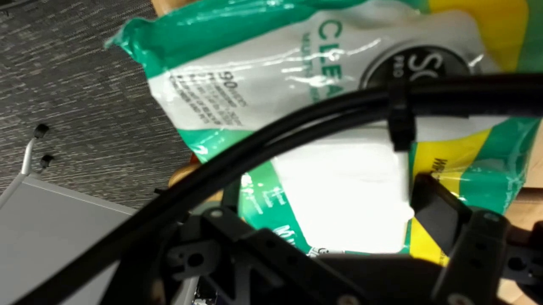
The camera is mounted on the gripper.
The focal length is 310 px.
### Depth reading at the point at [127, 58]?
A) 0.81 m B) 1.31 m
B

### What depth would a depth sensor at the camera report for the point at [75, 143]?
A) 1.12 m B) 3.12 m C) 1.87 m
C

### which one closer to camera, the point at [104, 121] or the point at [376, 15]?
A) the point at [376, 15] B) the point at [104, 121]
A

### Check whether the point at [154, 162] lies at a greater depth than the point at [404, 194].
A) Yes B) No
A

